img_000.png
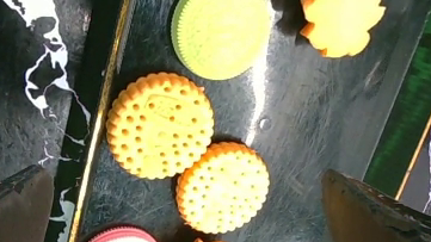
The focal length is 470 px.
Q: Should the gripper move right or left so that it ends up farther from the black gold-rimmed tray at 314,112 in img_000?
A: left
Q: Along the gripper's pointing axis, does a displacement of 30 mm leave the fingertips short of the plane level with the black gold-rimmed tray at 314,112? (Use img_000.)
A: Yes.
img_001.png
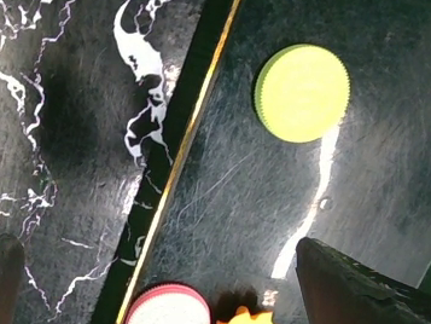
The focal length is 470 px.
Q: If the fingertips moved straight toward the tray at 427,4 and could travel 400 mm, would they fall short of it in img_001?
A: No.
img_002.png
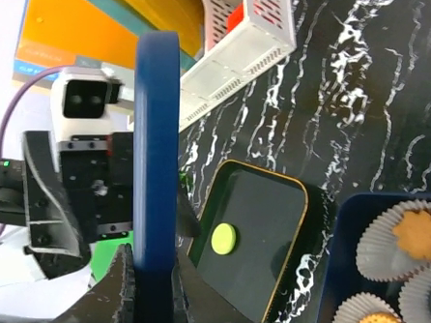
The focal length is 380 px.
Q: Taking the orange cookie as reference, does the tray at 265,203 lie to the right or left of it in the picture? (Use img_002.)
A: left
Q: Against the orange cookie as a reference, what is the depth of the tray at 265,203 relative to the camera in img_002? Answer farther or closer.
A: farther
